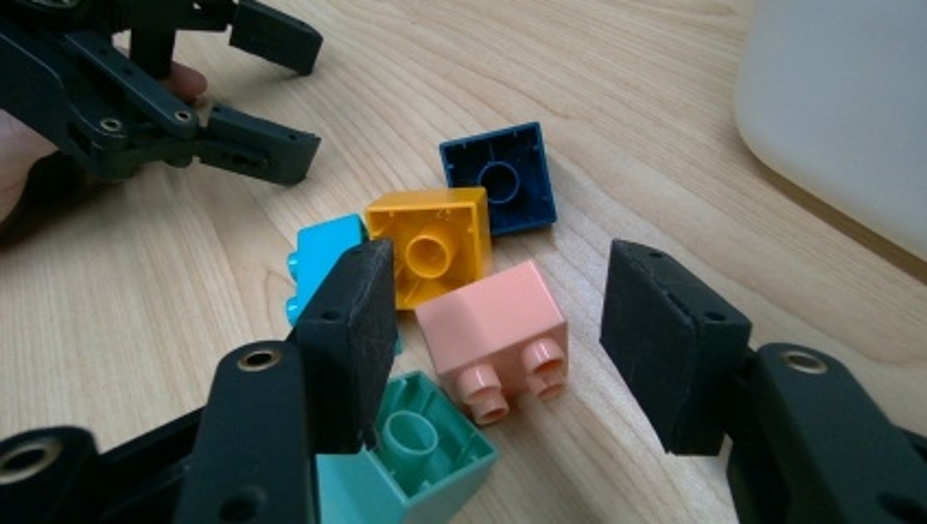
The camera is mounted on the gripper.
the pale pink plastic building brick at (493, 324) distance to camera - 11 cm
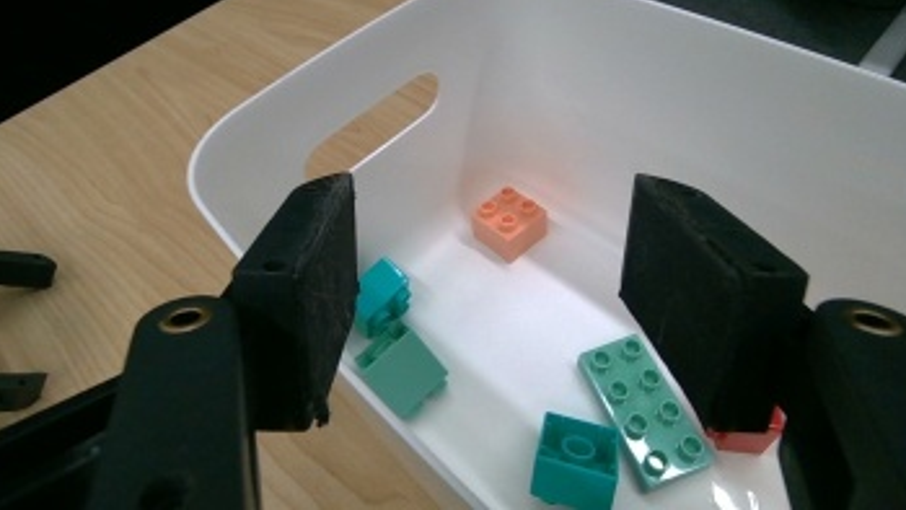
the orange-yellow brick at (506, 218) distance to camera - 31 cm
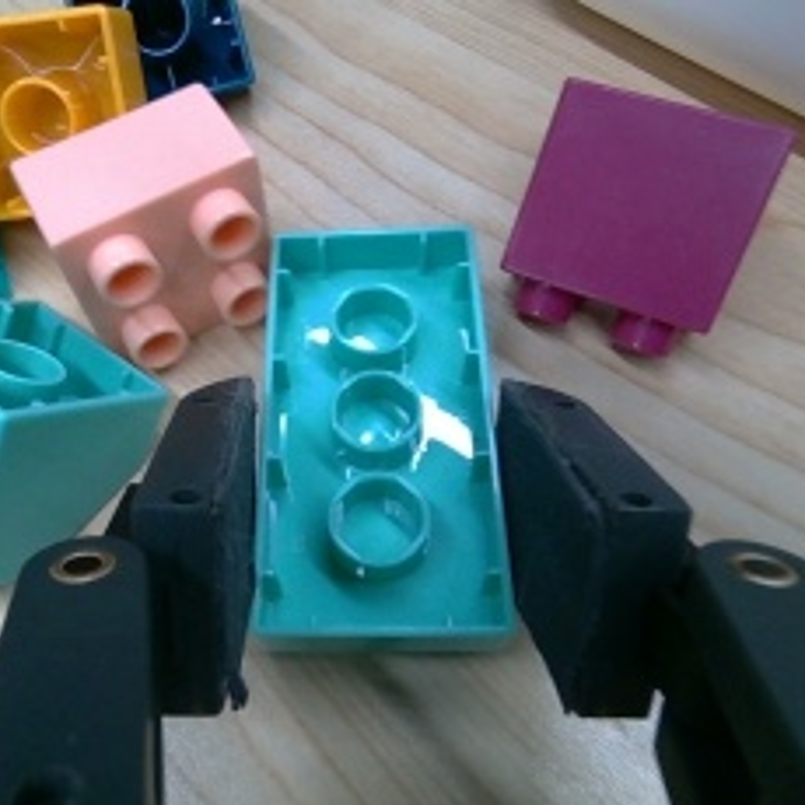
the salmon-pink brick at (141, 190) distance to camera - 11 cm
